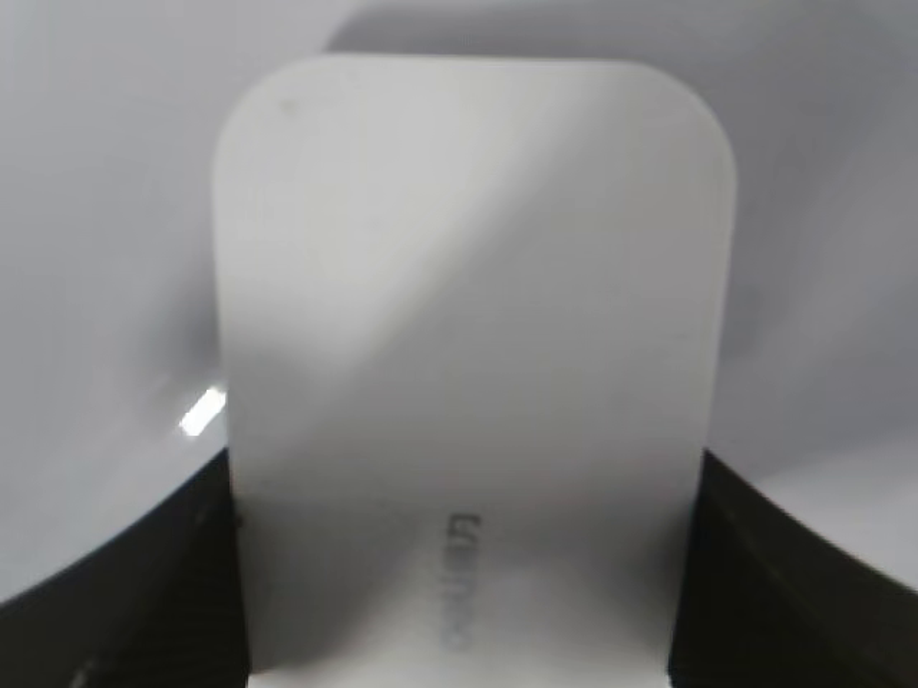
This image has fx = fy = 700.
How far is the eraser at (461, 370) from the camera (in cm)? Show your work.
Actual size ≈ 6.0 cm
Edges: (224, 370), (715, 370)
Size in pixels = 715 - 224 = 491 px
Depth = focal length × actual size / size in pixels = 700 × 6.0 / 491 = 8.6 cm
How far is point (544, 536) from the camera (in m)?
0.091
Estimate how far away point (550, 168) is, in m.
0.080
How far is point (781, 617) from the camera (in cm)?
7.1
